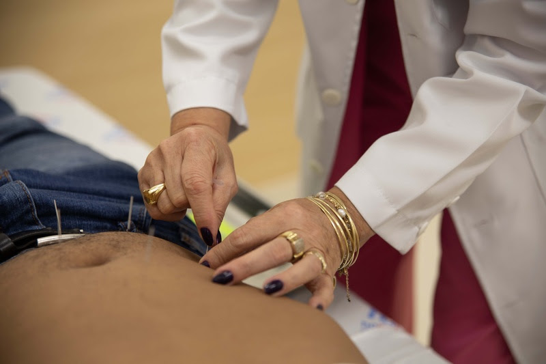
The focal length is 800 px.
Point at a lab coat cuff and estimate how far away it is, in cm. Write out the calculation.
Position in the image: (379, 210)
Edge pixels: (345, 173), (412, 246)
Size in pixels = √((412 - 345)² + (246 - 173)²) = 99 px
True size ≈ 8.6 cm
Depth = focal length × true size / size in pixels = 800 × 8.6 / 99 = 69.5 cm
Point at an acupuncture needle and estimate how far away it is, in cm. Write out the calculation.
Position in the image: (130, 213)
Edge pixels: (127, 231), (132, 196)
Size in pixels = √((132 - 127)² + (231 - 196)²) = 35 px
True size ≈ 3.3 cm
Depth = focal length × true size / size in pixels = 800 × 3.3 / 35 = 75.4 cm
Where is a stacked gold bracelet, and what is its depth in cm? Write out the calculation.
Position in the image: (341, 230)
Edge pixels: (327, 192), (349, 301)
Size in pixels = √((349 - 327)² + (301 - 192)²) = 111 px
True size ≈ 9.5 cm
Depth = focal length × true size / size in pixels = 800 × 9.5 / 111 = 68.5 cm
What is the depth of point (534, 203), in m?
0.80
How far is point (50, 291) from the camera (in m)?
0.62
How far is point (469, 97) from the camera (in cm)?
70.6
